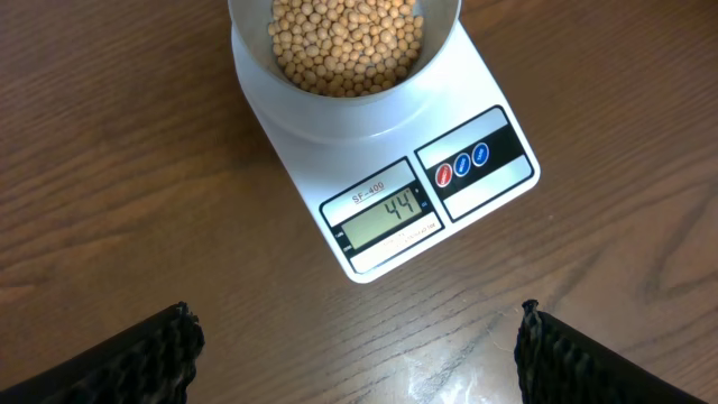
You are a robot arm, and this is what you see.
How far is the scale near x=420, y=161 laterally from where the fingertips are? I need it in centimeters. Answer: right by 3.9 cm
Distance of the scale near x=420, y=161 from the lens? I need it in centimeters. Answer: 24.4 cm
